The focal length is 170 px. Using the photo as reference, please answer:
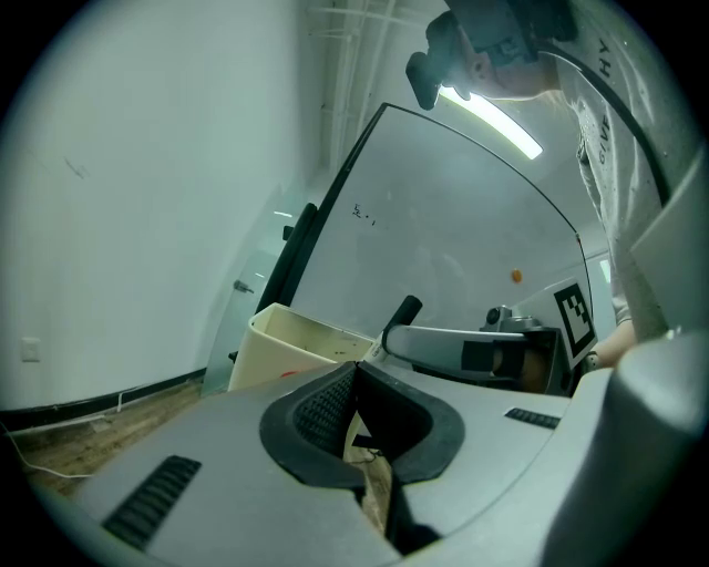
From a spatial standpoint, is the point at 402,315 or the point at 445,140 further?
the point at 445,140

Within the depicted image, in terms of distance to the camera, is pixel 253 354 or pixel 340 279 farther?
pixel 340 279

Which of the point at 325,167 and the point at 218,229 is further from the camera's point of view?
the point at 325,167

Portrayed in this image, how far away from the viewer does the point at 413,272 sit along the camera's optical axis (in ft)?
0.884

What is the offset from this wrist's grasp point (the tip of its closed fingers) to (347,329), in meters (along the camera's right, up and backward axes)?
(-0.018, -0.014, -0.123)

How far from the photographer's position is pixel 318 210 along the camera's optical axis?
0.270 metres

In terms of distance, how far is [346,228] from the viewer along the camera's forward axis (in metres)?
0.272

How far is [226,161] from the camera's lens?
82.9cm

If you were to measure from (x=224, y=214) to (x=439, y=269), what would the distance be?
4.551ft

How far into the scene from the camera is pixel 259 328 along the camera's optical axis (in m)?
0.149

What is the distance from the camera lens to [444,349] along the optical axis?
94 mm

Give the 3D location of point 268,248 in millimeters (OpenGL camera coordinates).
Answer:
(-881, 351, -1600)

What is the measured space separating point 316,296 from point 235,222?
1336 mm

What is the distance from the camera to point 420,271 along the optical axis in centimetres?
27.2

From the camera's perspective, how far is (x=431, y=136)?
15.71 inches

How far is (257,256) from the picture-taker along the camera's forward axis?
57.46 inches

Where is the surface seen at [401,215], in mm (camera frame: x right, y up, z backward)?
(89, 126, -295)

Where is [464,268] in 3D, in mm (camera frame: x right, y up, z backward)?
(214, 27, -289)

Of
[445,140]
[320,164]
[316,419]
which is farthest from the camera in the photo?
[320,164]

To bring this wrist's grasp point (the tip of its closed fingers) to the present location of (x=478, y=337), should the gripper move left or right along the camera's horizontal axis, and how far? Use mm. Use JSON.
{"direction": "right", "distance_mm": 68}

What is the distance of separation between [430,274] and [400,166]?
260mm

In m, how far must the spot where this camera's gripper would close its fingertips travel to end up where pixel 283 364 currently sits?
0.064

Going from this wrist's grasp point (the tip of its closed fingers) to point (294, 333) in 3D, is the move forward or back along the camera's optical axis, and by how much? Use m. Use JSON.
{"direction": "forward", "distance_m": 0.061}

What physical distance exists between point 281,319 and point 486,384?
7.52 inches

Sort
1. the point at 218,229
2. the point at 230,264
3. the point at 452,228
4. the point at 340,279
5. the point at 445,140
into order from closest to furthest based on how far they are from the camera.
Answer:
1. the point at 340,279
2. the point at 452,228
3. the point at 445,140
4. the point at 218,229
5. the point at 230,264

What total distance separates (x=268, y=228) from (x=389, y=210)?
1.630m

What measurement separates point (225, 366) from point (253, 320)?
1.453m
